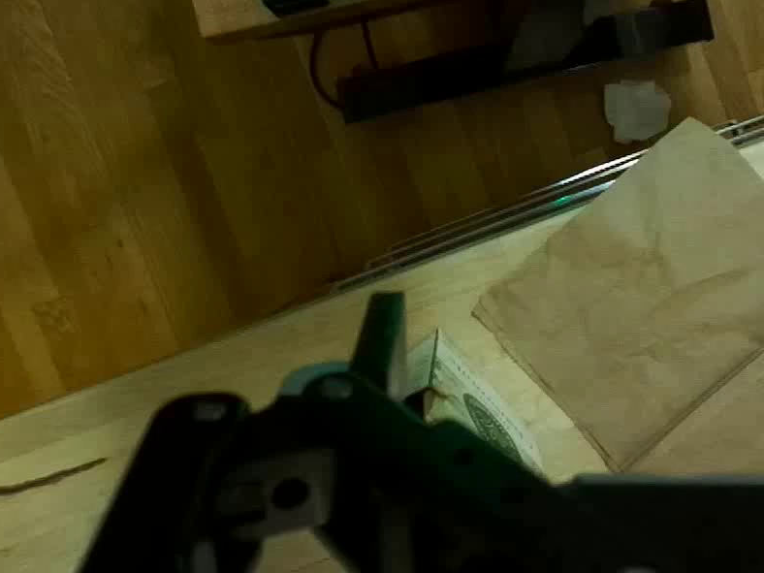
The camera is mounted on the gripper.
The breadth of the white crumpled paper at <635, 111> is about 114 mm.
